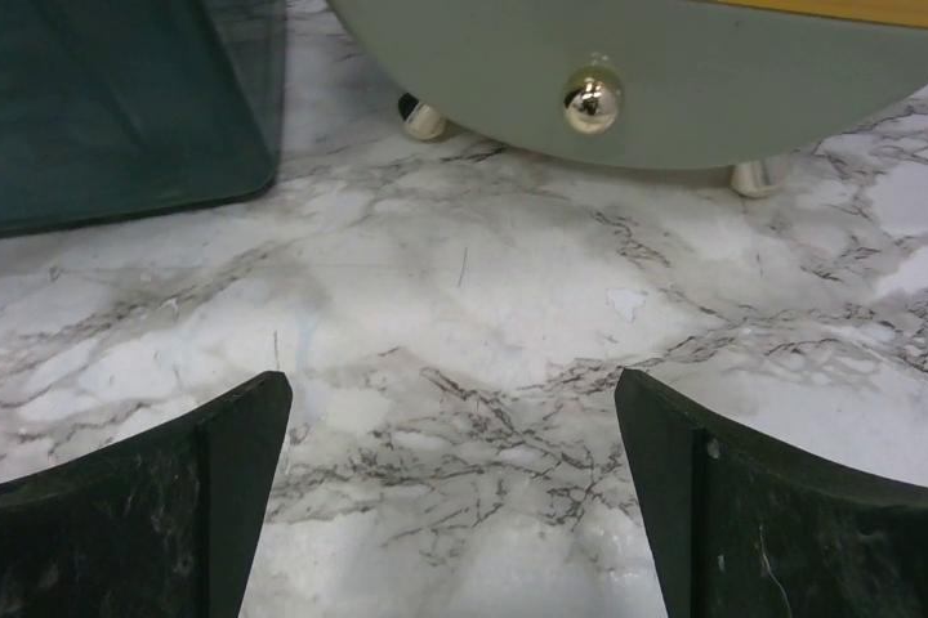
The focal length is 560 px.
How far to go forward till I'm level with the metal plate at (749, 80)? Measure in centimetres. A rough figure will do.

approx. 10 cm

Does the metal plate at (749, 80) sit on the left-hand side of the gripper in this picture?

no

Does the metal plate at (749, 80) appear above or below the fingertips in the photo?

above

